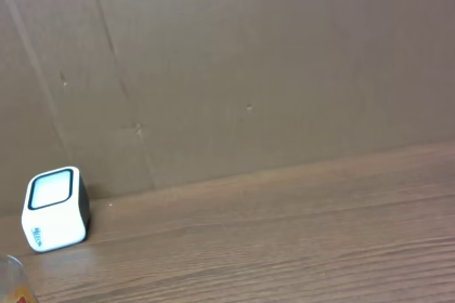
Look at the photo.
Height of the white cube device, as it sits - 8.6 cm.
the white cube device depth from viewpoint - 51.9 cm.
